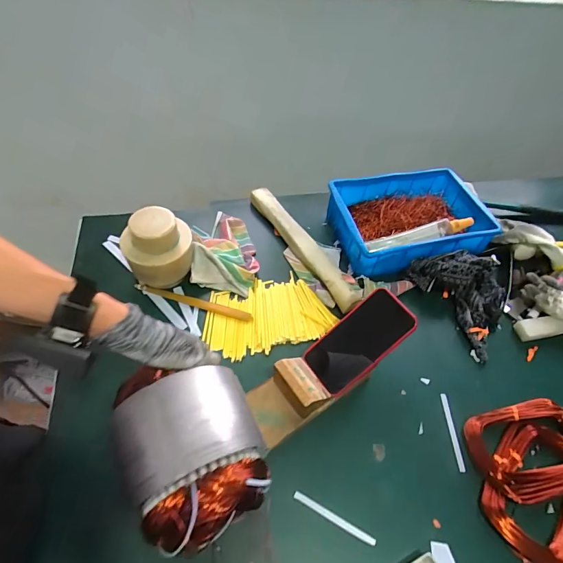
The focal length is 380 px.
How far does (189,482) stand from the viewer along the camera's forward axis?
0.367 m

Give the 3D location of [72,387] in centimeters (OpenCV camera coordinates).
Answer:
(-29.1, 14.8, 53.4)

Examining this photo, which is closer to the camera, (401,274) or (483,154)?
(401,274)

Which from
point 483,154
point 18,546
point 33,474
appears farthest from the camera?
point 483,154

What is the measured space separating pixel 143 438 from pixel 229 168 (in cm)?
138.1

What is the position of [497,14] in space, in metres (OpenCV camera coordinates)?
(0.613, -0.760, 1.089)

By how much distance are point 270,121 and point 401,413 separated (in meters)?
1.272

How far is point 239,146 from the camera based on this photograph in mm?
1590

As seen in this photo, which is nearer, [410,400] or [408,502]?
[408,502]

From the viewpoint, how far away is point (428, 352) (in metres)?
0.633

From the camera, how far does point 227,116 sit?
146.0cm

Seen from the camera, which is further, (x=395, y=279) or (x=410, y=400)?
(x=395, y=279)

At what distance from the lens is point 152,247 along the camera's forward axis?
1.974ft

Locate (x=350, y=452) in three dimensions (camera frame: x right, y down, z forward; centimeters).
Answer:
(9.5, 23.5, 52.6)

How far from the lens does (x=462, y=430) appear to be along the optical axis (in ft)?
1.823

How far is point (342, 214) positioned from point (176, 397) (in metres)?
0.449

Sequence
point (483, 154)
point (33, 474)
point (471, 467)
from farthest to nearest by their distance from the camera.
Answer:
point (483, 154), point (471, 467), point (33, 474)

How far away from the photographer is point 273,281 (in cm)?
68.8

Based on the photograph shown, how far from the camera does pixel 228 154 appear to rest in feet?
5.172

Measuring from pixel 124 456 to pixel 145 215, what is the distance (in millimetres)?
348

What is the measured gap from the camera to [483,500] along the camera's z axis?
1.644 ft

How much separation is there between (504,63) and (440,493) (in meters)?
1.404

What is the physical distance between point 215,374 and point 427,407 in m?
0.338
